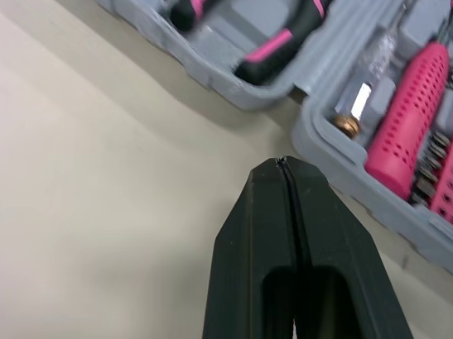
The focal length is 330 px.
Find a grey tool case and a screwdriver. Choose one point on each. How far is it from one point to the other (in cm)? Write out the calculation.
Grey tool case: pixel (246, 16), depth ~ 14.1 cm
Screwdriver: pixel (393, 150), depth ~ 13.2 cm
Difference across the image ~ 8.2 cm
Depth difference = 14.1 - 13.2 = 0.9 cm
Total distance = sqrt(difference across the image**2 + depth difference**2) = sqrt(8.2**2 + 0.9**2) = 8.2 cm
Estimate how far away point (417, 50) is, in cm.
16.6
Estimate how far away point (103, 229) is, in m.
0.108
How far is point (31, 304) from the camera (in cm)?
9.5
